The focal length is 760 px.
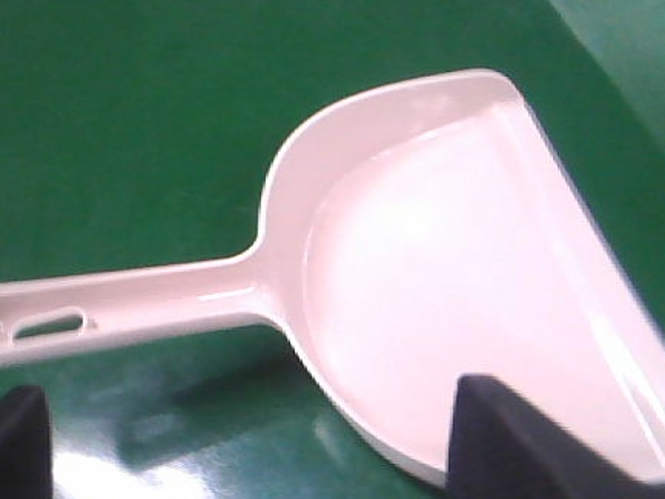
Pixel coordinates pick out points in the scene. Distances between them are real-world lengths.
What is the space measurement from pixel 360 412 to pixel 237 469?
62 millimetres

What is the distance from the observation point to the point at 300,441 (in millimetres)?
350

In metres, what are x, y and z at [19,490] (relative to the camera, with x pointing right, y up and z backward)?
(-0.042, -0.032, -0.098)

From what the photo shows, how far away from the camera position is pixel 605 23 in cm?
47.6

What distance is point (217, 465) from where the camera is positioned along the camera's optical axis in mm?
345

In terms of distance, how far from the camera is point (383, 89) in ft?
1.300

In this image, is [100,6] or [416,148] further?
[100,6]

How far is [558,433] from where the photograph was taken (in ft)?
0.330

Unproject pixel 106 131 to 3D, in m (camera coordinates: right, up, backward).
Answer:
(-0.140, 0.074, -0.457)

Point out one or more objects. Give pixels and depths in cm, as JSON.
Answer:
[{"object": "dustpan", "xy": [453, 267], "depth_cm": 38.8}]

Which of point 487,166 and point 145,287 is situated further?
point 487,166

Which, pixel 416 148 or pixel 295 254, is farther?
pixel 416 148

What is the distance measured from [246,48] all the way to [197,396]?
23.9cm

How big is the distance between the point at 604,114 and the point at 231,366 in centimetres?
24.9

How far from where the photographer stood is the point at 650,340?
14.36 inches

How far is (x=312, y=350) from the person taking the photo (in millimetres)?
362

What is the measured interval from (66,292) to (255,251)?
0.080 m

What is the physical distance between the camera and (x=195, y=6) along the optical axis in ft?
1.682
